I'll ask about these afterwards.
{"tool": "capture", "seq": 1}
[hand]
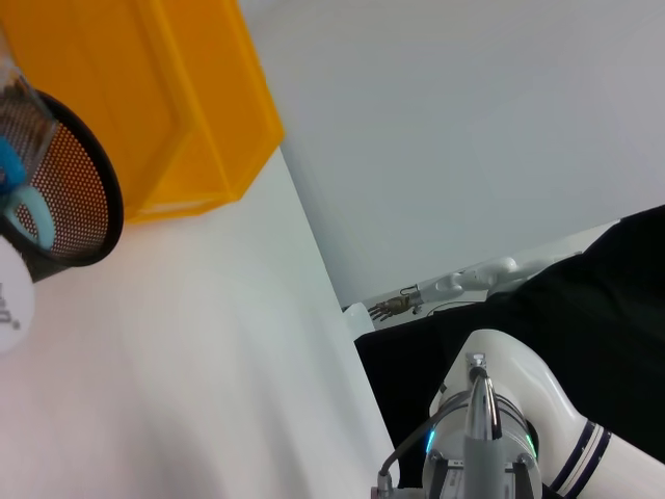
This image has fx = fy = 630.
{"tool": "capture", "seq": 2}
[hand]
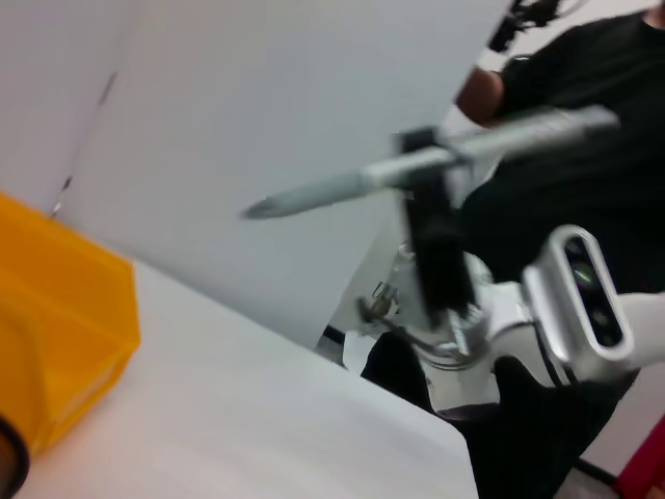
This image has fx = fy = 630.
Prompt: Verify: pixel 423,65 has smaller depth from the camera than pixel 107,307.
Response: Nope.

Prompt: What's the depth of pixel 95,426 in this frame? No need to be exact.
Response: 0.52 metres.

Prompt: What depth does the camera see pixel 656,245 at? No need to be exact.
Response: 0.87 metres.

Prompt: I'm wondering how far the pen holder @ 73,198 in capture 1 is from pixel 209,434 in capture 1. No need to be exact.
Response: 0.24 metres.

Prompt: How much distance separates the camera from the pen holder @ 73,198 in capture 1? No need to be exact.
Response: 0.32 metres.

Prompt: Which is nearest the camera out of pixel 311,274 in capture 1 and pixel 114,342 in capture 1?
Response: Pixel 114,342 in capture 1.

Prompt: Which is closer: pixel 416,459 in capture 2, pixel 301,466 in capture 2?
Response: Pixel 301,466 in capture 2.

